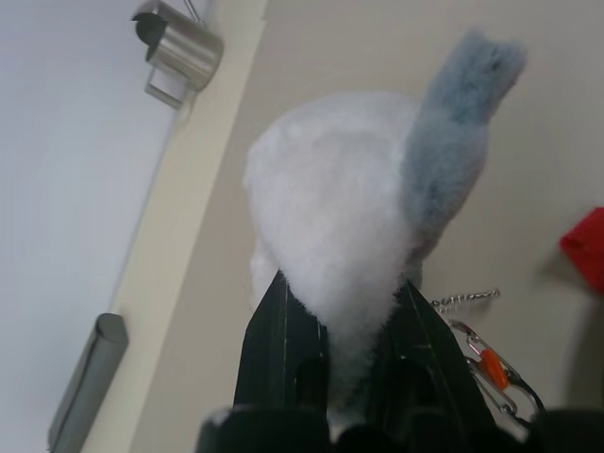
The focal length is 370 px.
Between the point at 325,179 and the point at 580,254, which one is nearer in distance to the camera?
the point at 325,179

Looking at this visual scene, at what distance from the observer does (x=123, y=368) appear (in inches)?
20.21

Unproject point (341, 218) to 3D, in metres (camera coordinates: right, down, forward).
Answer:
(0.007, -0.002, 0.066)

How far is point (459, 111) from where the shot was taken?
62 millimetres

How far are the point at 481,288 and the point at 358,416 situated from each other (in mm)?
118

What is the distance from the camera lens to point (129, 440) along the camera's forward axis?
42.7 cm

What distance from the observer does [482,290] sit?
16.2 cm

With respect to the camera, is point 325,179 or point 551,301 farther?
point 551,301

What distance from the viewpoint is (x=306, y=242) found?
6.8 cm

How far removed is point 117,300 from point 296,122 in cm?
63.3

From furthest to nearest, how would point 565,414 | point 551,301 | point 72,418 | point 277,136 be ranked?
1. point 72,418
2. point 551,301
3. point 277,136
4. point 565,414

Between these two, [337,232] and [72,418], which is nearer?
[337,232]

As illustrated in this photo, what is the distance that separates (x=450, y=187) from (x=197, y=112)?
23.07 inches

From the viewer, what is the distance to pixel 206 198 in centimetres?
44.7

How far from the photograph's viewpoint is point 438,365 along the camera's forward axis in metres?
0.060

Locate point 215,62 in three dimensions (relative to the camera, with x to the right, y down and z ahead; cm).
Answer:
(-13.1, -25.3, 56.3)

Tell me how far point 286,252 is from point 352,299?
1.5 cm

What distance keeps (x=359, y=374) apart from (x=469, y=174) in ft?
0.128

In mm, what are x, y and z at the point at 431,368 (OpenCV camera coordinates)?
(21, 23, 59)

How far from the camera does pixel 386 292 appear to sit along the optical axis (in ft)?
0.212

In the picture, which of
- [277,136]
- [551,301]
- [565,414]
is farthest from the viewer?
[551,301]

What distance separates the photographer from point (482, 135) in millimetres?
61
